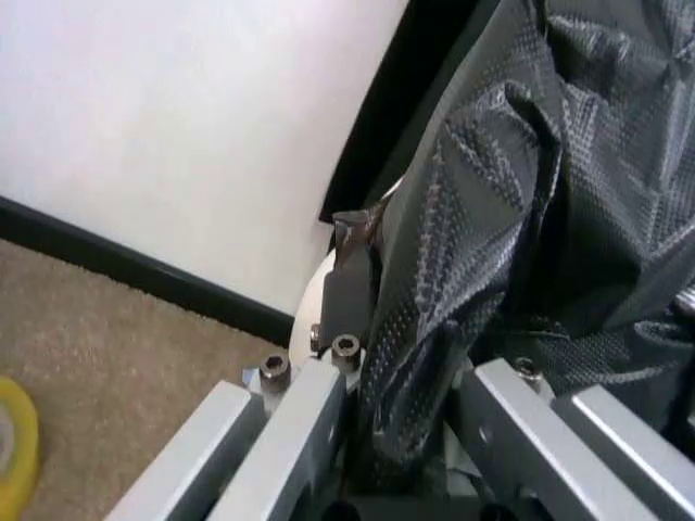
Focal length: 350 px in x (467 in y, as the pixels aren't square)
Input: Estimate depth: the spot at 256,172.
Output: About 40 cm.
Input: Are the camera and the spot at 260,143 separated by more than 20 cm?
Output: yes
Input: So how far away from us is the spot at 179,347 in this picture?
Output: Close to 47 cm.
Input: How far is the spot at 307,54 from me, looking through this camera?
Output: The camera is 34 cm from the spot at 307,54.
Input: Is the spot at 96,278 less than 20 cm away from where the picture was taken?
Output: no
